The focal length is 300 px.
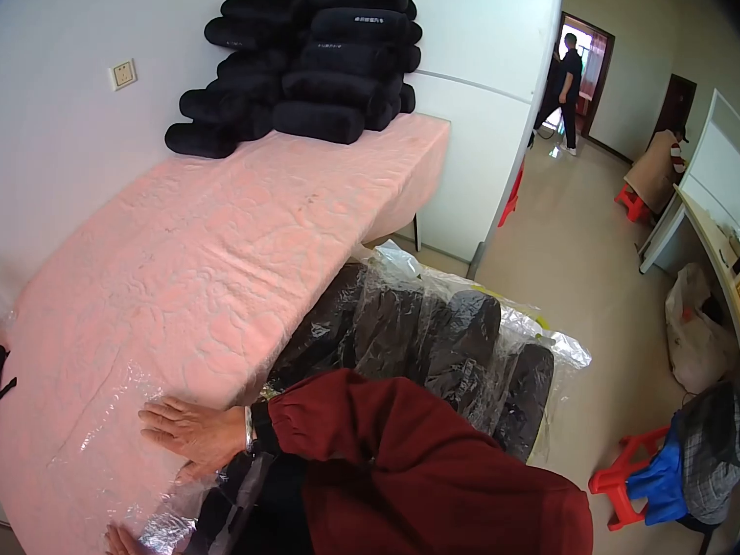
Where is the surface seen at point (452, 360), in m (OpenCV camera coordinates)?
(0.141, 0.139, 0.483)

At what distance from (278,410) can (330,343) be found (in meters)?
0.242

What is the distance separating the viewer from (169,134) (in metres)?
0.736

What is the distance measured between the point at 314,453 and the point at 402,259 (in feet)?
1.613

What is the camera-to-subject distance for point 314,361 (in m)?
0.518

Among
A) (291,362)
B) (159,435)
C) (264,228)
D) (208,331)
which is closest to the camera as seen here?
(159,435)

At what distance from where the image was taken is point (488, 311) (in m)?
0.558

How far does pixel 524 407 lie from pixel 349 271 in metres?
0.464

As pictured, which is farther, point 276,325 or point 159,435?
point 276,325

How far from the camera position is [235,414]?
11.97 inches

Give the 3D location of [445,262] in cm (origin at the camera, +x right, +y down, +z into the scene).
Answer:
(37.3, -7.2, 145.0)

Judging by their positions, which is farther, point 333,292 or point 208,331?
point 333,292

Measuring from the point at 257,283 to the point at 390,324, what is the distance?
0.244m

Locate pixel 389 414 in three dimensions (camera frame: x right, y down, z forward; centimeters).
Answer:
(2.2, 14.3, 29.1)

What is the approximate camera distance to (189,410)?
31.2 centimetres

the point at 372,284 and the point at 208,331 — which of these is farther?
the point at 372,284

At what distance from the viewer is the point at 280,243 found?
1.765 ft

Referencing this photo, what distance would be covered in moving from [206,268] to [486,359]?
0.539m

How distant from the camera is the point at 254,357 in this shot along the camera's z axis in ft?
1.292

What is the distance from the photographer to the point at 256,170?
28.04 inches

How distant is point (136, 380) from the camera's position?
1.076 feet

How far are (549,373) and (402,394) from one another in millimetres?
444

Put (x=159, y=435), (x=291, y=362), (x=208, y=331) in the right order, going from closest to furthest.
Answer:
1. (x=159, y=435)
2. (x=208, y=331)
3. (x=291, y=362)
